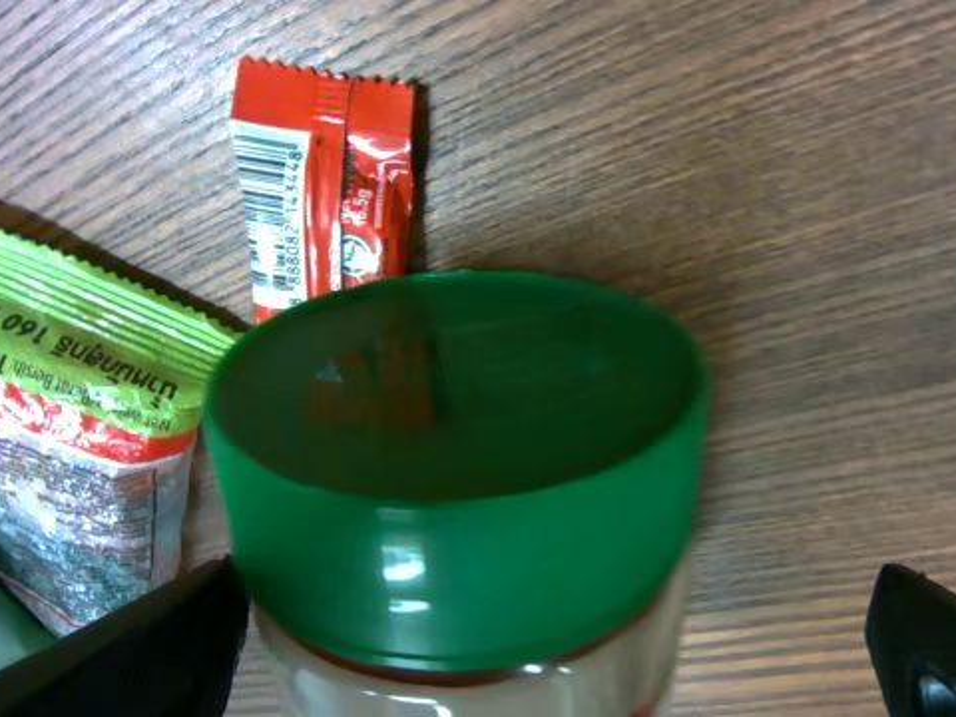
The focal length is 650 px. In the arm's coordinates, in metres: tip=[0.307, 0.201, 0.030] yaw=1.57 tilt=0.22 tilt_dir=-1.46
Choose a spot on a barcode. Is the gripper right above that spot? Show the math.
Barcode: pixel (269, 148)
Where the gripper would land: (602, 442)
Offset right in the image ~ -0.059 m
Offset up in the image ~ 0.057 m
Image right, in the arm's axes = (cos(yaw), sin(yaw)) = (cos(1.57), sin(1.57)) = (0.001, 1.000)
Image up, in the arm's axes = (-sin(yaw), cos(yaw)) = (-1.000, 0.001)
Move = offset right * image right + offset up * image up = -0.059 * (0.001, 1.000) + 0.057 * (-1.000, 0.001) = (-0.057, -0.059) m
Goal = tip + move = (0.307, 0.201) + (-0.057, -0.059) = (0.250, 0.142) m
Distance to move = sqrt((-0.057)**2 + (-0.059)**2) = 0.082 m
Lined up (within 0.02 m)? 0.082 >= 0.02, so no
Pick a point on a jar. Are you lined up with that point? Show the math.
Jar: pixel (455, 415)
Where the gripper would land: (602, 442)
Offset right in the image ~ -0.012 m
Offset up in the image ~ 0.031 m
Image right, in the arm's axes = (cos(yaw), sin(yaw)) = (cos(1.57), sin(1.57)) = (0.001, 1.000)
Image up, in the arm's axes = (-sin(yaw), cos(yaw)) = (-1.000, 0.001)
Move = offset right * image right + offset up * image up = -0.012 * (0.001, 1.000) + 0.031 * (-1.000, 0.001) = (-0.031, -0.012) m
Goal = tip + move = (0.307, 0.201) + (-0.031, -0.012) = (0.276, 0.189) m
Distance to move = sqrt((-0.031)**2 + (-0.012)**2) = 0.033 m
Lined up (within 0.02 m)? 0.033 >= 0.02, so no
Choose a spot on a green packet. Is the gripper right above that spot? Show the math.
Green packet: pixel (38, 319)
Where the gripper would land: (602, 442)
Offset right in the image ~ -0.118 m
Offset up in the image ~ 0.021 m
Image right, in the arm's axes = (cos(yaw), sin(yaw)) = (cos(1.57), sin(1.57)) = (0.001, 1.000)
Image up, in the arm's axes = (-sin(yaw), cos(yaw)) = (-1.000, 0.001)
Move = offset right * image right + offset up * image up = -0.118 * (0.001, 1.000) + 0.021 * (-1.000, 0.001) = (-0.021, -0.118) m
Goal = tip + move = (0.307, 0.201) + (-0.021, -0.118) = (0.286, 0.083) m
Distance to move = sqrt((-0.021)**2 + (-0.118)**2) = 0.120 m
Lined up (within 0.02 m)? 0.120 >= 0.02, so no
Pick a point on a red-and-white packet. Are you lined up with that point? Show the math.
Red-and-white packet: pixel (321, 122)
Where the gripper would land: (602, 442)
Offset right in the image ~ -0.049 m
Offset up in the image ~ 0.061 m
Image right, in the arm's axes = (cos(yaw), sin(yaw)) = (cos(1.57), sin(1.57)) = (0.001, 1.000)
Image up, in the arm's axes = (-sin(yaw), cos(yaw)) = (-1.000, 0.001)
Move = offset right * image right + offset up * image up = -0.049 * (0.001, 1.000) + 0.061 * (-1.000, 0.001) = (-0.061, -0.049) m
Goal = tip + move = (0.307, 0.201) + (-0.061, -0.049) = (0.246, 0.152) m
Distance to move = sqrt((-0.061)**2 + (-0.049)**2) = 0.078 m
Lined up (within 0.02 m)? 0.078 >= 0.02, so no
